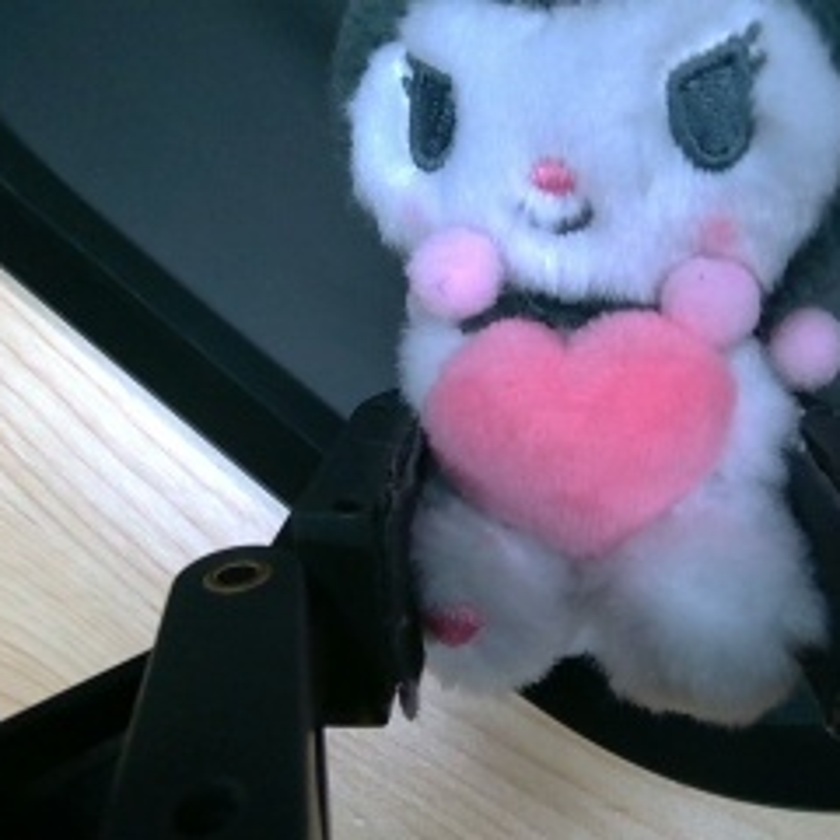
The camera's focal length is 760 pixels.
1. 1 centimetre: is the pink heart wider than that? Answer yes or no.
yes
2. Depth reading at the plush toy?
It's 6.4 centimetres away.
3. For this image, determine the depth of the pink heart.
Somewhere near 6.3 centimetres.
